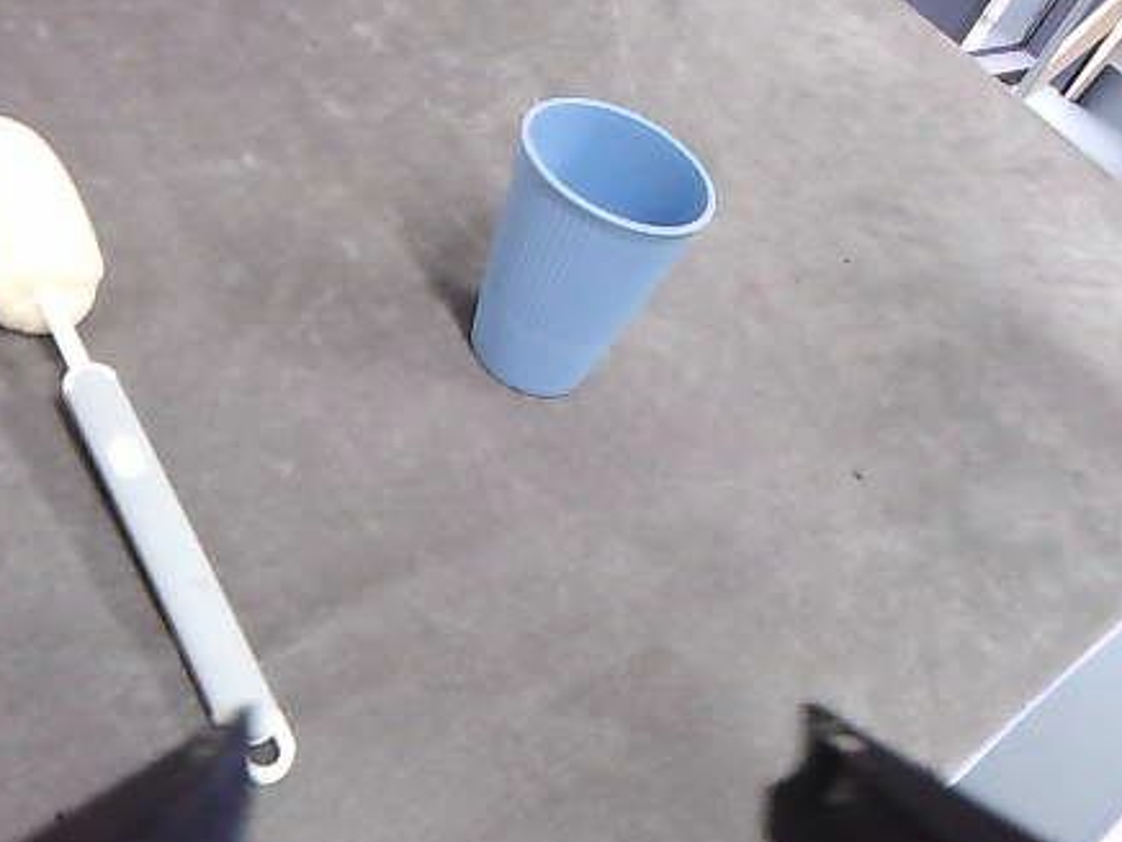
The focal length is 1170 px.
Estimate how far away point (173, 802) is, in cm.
10.7
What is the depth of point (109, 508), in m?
0.410
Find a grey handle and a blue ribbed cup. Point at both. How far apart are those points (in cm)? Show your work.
Grey handle: pixel (212, 639), depth ≈ 37.3 cm
Blue ribbed cup: pixel (600, 225), depth ≈ 43.2 cm
Offset across the image ≈ 19.5 cm
Depth offset = 43.2 − 37.3 = 5.9 cm
Total distance = √(offset across the image² + depth offset²) = √(19.5² + 5.9²) = 20.4 cm
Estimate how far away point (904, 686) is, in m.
0.488
